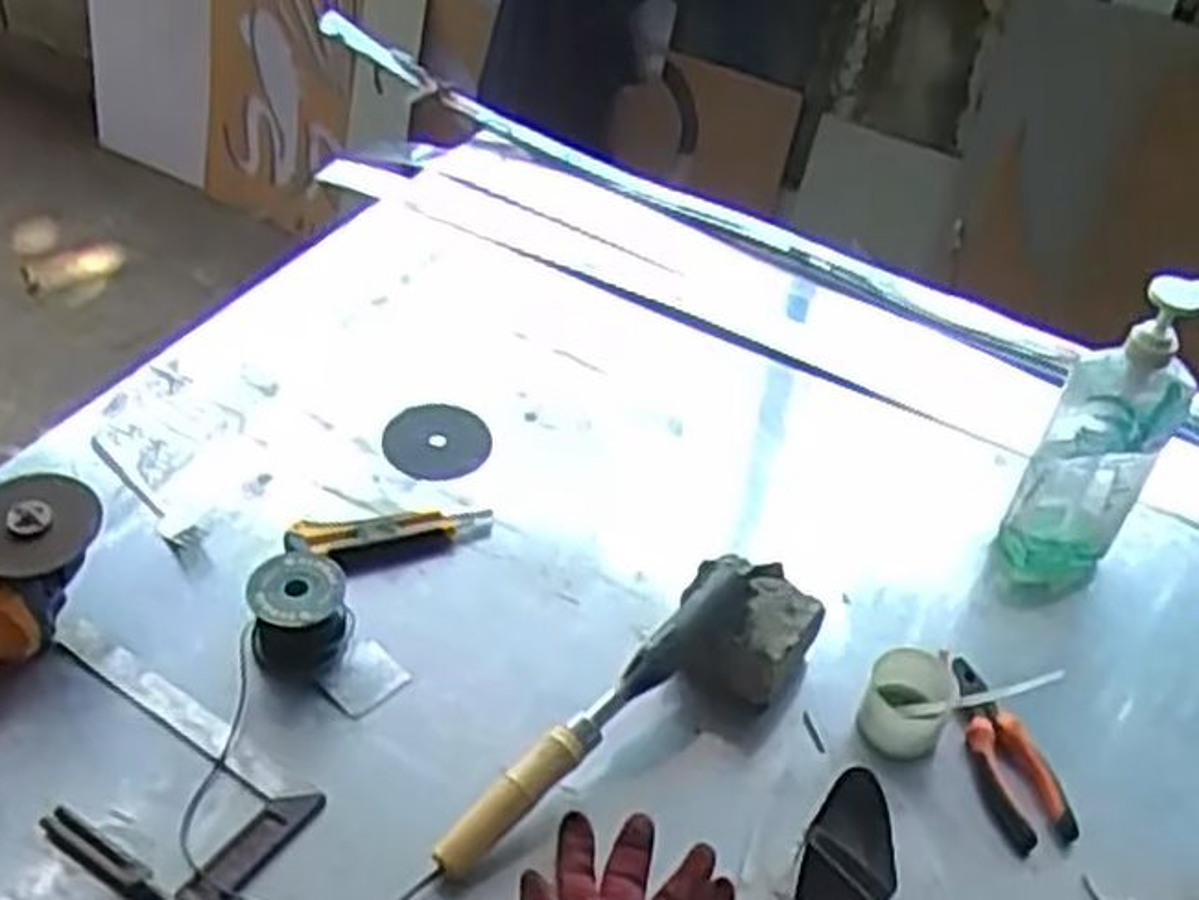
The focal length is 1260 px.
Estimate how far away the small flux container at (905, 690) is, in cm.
97.2
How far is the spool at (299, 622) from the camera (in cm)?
95.7
